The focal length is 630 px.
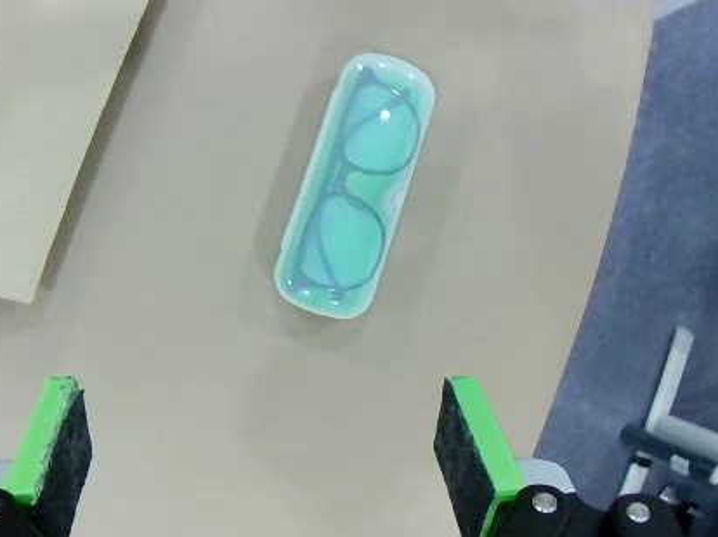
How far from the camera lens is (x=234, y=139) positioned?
37.2 centimetres

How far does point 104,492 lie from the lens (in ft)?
1.189

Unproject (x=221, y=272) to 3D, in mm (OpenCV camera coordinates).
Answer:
(-83, 3, 374)

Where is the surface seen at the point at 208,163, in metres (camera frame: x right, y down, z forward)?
(-0.091, -0.064, 0.369)

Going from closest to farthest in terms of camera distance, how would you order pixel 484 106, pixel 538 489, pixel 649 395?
1. pixel 538 489
2. pixel 484 106
3. pixel 649 395

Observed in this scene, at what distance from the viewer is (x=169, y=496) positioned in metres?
0.372

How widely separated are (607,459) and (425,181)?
1.334m

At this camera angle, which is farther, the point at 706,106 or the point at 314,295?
the point at 706,106

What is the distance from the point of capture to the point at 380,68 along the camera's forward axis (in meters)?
0.364

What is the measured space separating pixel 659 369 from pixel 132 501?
145.0 cm

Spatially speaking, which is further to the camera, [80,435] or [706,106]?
[706,106]

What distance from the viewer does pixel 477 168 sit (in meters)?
0.409

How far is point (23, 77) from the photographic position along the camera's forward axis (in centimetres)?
29.1

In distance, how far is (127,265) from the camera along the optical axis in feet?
1.183

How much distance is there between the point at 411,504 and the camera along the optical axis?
1.340ft

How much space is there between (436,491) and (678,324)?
52.36 inches

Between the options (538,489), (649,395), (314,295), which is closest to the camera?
(538,489)

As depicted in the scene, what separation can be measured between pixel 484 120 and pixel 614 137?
10.9cm

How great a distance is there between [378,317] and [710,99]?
1528 mm

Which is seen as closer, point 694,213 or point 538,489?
point 538,489

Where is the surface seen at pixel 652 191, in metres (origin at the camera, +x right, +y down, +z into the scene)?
(0.739, -0.183, 1.446)

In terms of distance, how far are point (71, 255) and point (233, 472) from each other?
16.9 centimetres

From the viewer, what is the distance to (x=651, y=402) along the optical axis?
58.32 inches
